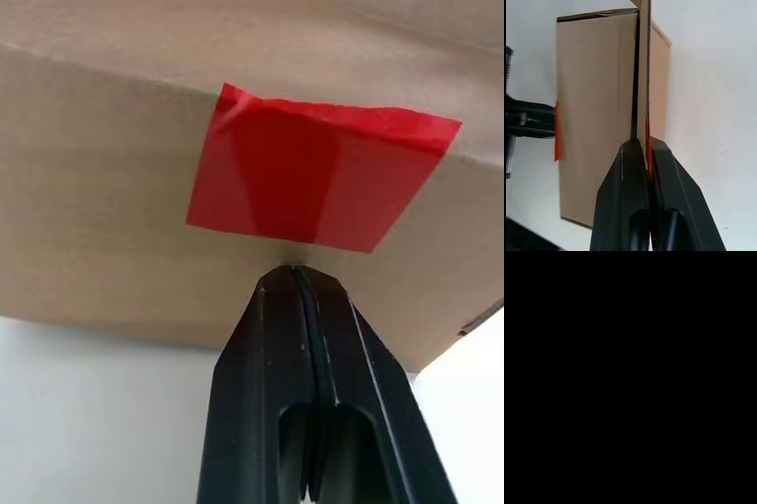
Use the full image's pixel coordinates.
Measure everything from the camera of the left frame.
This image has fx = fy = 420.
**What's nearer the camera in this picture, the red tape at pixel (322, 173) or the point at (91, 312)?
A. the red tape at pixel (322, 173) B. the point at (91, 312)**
A.

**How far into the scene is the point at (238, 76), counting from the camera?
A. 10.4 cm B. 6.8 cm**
B.

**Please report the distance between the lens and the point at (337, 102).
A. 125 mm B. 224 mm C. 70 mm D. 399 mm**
C.

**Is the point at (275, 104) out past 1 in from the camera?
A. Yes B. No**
A.

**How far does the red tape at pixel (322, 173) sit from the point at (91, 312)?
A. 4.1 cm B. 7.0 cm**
B.

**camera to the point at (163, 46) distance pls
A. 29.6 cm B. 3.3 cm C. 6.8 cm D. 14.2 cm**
C.

